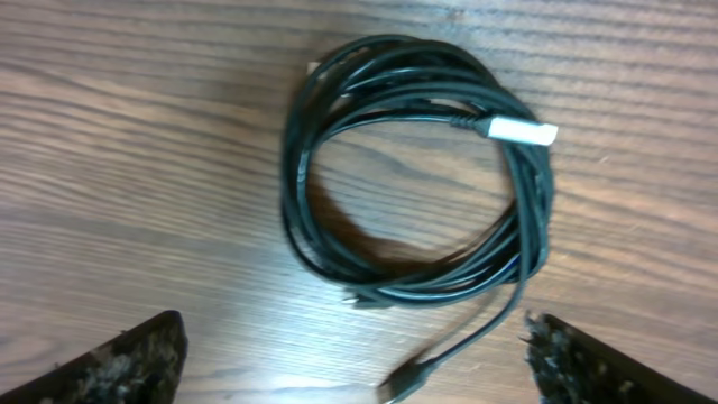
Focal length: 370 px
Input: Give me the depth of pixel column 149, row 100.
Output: Roughly 16.4 centimetres
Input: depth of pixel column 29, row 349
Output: Roughly 22.6 centimetres
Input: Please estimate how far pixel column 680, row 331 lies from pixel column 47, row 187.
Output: Roughly 36.7 centimetres
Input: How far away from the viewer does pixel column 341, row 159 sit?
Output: Roughly 17.6 centimetres
